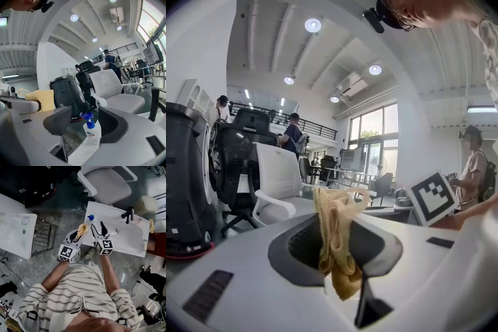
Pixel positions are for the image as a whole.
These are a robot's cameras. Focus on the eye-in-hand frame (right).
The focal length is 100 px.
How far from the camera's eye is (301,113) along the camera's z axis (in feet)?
19.12

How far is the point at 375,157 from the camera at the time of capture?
476.0 centimetres

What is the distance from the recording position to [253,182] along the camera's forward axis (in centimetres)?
68.7

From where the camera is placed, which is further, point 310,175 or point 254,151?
point 310,175

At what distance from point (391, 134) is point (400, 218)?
16.599 feet

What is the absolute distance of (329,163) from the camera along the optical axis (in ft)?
10.14

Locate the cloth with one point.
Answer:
(337,240)

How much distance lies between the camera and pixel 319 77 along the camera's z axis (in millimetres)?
4469

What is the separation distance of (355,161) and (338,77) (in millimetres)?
5564

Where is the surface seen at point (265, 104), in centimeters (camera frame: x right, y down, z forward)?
(-404.8, -379.1, 468.9)

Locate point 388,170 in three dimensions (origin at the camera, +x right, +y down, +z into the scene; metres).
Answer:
(2.569, 0.194, 4.098)

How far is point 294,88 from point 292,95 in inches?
19.91

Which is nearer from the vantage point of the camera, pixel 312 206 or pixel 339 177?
pixel 312 206

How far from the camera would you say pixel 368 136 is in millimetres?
5258

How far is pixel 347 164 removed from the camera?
200.5 centimetres

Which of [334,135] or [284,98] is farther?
[334,135]

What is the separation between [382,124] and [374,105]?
111.7cm

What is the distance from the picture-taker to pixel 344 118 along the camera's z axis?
648.6 cm
